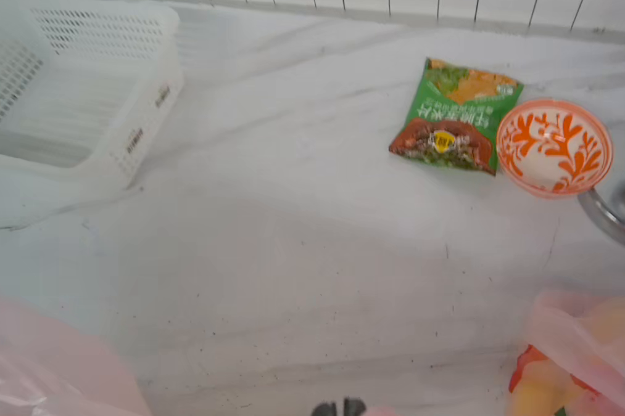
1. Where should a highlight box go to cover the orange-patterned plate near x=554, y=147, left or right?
right
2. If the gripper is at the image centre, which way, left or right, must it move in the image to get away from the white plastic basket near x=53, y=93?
right
